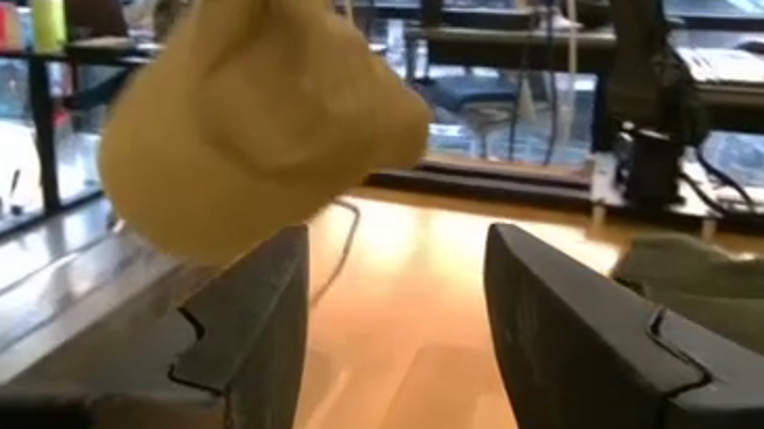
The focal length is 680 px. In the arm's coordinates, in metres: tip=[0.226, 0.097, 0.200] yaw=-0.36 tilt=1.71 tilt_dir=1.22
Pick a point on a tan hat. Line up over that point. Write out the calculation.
Tan hat: at (266, 111)
Where the gripper would land: below the image
Error right in the image ≈ -0.055 m
Error up in the image ≈ 0.284 m
Image right, in the arm's axes = (cos(yaw), sin(yaw)) = (cos(-0.36), sin(-0.36)) = (0.936, -0.352)
Image up, in the arm's axes = (-sin(yaw), cos(yaw)) = (0.352, 0.936)
Move = error right * image right + error up * image up = -0.055 * (0.936, -0.352) + 0.284 * (0.352, 0.936) = (0.048, 0.285) m
Goal = tip + move = (0.226, 0.097) + (0.048, 0.285) = (0.274, 0.382) m
Distance to move = sqrt(0.048^2 + 0.285^2) = 0.289 m
Lined up to begin with (within 0.02 m)? 0.289 >= 0.02, so no
